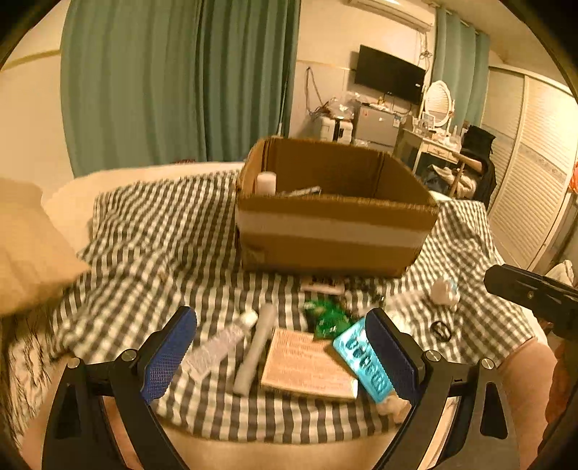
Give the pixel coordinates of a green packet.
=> (327, 318)
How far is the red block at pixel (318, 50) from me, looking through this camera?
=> I don't see any red block in this image.
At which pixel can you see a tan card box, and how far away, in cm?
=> (307, 365), 21.4 cm
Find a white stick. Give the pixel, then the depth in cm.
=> (255, 354), 23.4 cm
